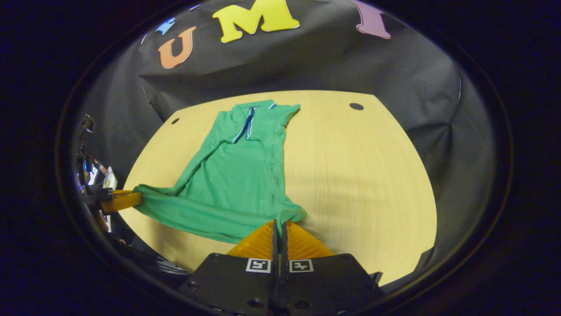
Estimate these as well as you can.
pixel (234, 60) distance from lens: 17.5 in
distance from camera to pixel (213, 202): 9.9 in
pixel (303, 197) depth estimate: 10.0 in
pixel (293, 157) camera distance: 12.4 in
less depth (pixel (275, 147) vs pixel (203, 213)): pixel (203, 213)
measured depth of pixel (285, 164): 12.0 in
